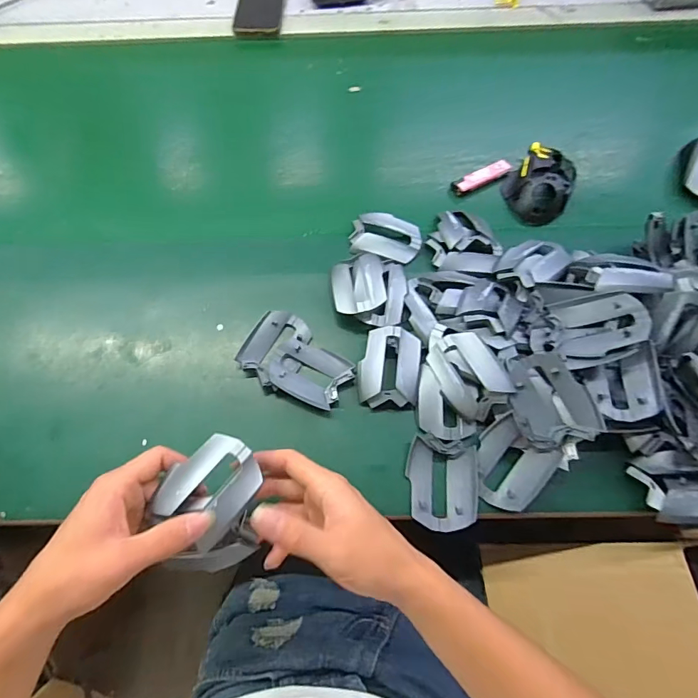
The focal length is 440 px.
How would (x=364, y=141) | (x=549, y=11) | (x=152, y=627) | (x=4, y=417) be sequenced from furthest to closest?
(x=152, y=627), (x=549, y=11), (x=364, y=141), (x=4, y=417)

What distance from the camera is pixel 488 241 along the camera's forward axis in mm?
490

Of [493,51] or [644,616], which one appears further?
[493,51]

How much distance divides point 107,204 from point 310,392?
1.226 feet

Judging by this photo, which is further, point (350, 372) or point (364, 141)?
point (364, 141)

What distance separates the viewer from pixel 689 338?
435 mm

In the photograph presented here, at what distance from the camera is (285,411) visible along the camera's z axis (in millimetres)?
437

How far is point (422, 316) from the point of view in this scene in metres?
0.457

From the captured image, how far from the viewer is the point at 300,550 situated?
29.2 cm

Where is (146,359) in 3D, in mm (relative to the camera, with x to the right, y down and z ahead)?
(-212, 10, 437)

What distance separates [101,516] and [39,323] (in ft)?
0.910

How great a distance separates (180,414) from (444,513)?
0.263 meters

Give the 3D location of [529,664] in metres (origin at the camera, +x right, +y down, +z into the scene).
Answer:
(0.116, 0.207, 0.318)

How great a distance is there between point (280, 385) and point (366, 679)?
11.03 inches

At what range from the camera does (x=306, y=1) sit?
67.0 cm

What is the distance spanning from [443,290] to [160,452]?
0.308m

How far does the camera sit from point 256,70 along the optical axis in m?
0.620

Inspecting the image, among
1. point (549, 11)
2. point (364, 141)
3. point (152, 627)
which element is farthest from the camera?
point (152, 627)

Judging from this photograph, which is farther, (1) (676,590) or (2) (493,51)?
(2) (493,51)

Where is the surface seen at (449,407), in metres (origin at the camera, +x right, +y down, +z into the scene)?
(0.093, 0.053, 0.432)

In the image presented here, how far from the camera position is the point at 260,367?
434mm

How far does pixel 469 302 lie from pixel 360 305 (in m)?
0.108

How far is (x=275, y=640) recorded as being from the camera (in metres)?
0.437
